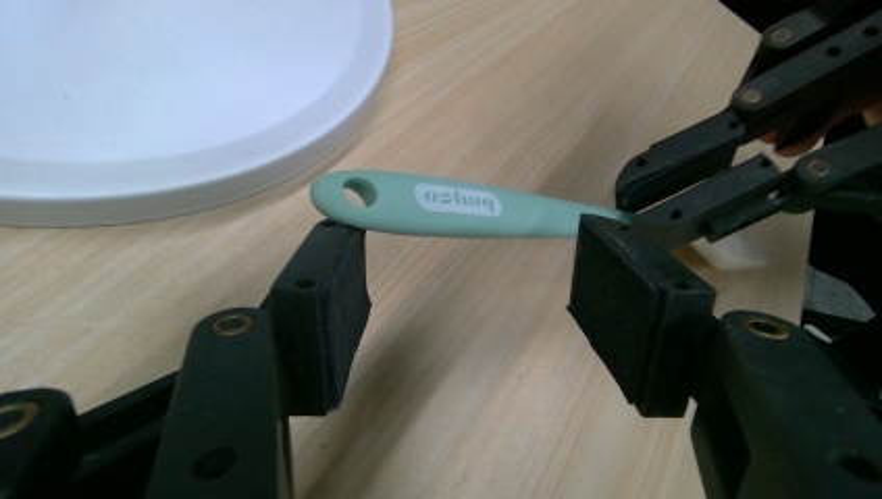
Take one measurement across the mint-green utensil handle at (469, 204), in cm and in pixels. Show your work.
Real size ≈ 1.2 cm
Endpoints: (466, 235), (472, 183)
Size in the image = √((472 - 466)² + (235 - 183)²) = 52 px
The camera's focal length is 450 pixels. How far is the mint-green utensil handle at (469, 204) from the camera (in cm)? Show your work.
Depth = focal length × real size / size in the image = 450 × 1.2 / 52 = 10.4 cm
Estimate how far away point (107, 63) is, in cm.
13.2
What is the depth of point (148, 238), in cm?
12.3
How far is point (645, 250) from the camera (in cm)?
8.6
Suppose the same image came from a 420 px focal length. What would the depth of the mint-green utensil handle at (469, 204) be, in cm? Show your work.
Depth = focal length × real size / size in the image = 420 × 1.2 / 52 = 9.7 cm
